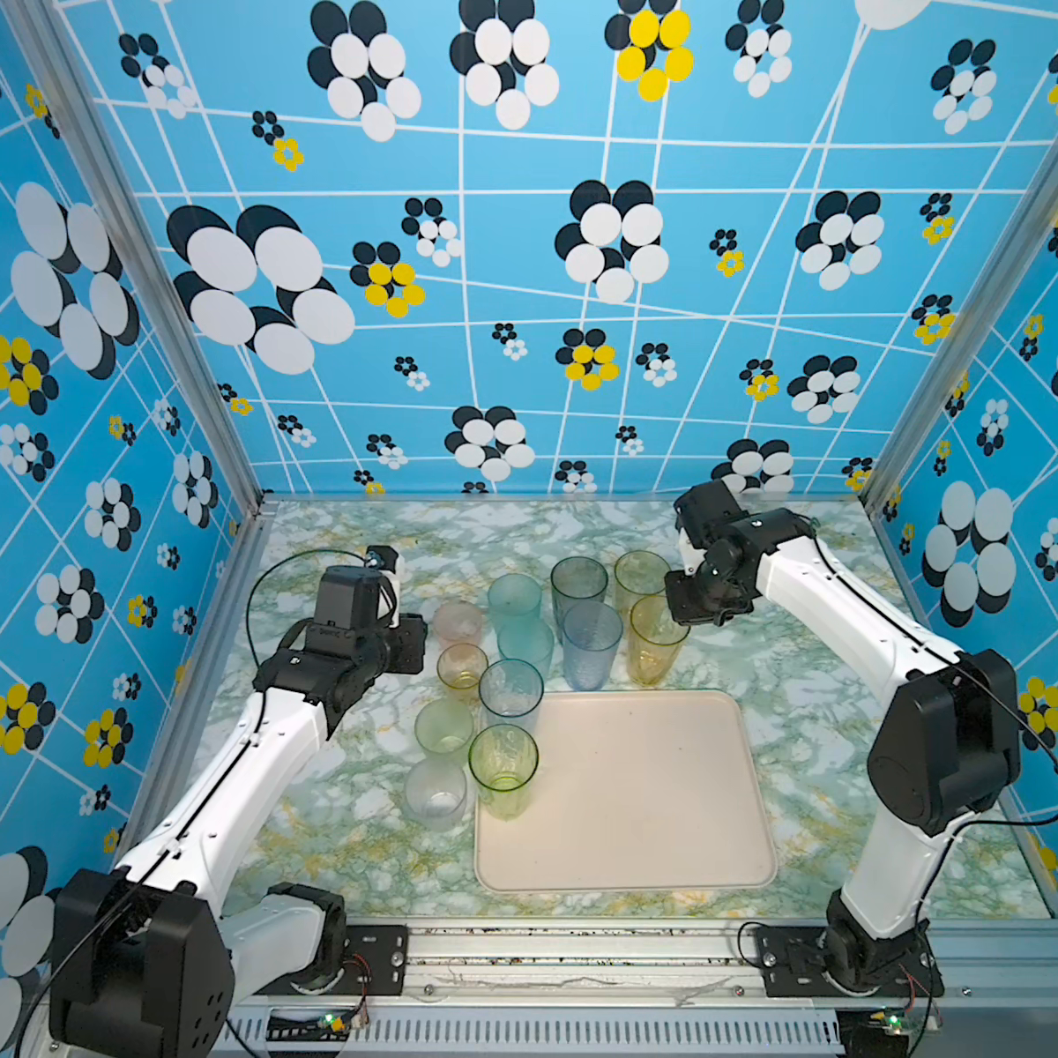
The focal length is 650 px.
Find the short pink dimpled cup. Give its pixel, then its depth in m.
(456, 622), 1.014 m
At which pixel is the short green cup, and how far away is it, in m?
(443, 725), 0.935 m
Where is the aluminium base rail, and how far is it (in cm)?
(625, 991), 74.2 cm
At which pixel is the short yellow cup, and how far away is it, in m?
(461, 666), 0.973 m
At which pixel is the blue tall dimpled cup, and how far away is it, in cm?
(589, 627), 94.5 cm
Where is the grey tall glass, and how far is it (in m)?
(579, 579), 0.964 m
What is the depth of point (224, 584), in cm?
116.6
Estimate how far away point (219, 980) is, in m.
0.433
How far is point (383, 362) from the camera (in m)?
1.054
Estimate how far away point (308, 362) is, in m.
1.049
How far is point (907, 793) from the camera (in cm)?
50.7
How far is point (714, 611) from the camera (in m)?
0.799
